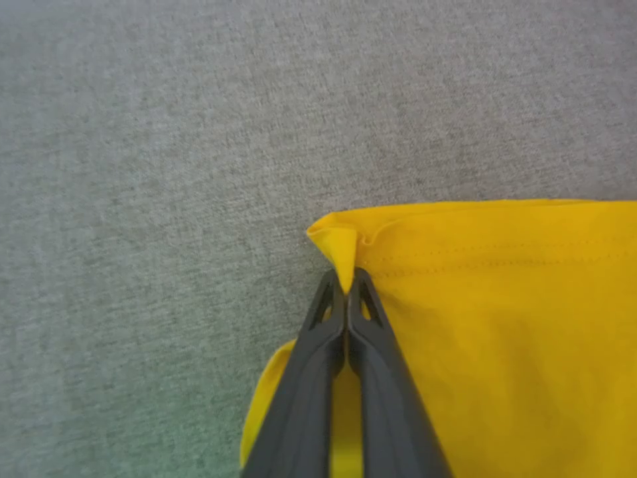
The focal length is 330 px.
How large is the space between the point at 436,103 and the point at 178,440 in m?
0.131

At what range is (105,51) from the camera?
12.7 cm

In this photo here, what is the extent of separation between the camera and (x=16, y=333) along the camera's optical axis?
106mm

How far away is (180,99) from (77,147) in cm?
3.8

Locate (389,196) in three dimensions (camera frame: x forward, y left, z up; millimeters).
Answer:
(104, -23, 14)

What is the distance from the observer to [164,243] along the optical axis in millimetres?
107

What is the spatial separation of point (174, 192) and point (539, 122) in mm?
127

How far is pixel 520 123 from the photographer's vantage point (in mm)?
106

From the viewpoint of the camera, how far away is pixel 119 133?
11.7 centimetres

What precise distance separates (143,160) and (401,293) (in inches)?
3.72

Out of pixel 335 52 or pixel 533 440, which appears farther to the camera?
pixel 335 52

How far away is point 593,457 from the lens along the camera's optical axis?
0.086 metres

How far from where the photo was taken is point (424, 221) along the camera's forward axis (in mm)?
99

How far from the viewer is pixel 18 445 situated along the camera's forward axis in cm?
9.9

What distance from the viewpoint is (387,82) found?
0.113 metres

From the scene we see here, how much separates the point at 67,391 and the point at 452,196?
12.9 cm

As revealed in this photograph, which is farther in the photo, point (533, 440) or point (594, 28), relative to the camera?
point (594, 28)

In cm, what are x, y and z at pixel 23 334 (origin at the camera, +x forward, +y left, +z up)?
(10.5, 8.8, -2.8)

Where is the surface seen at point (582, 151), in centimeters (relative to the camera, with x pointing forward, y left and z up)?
(10.2, -9.2, 3.1)
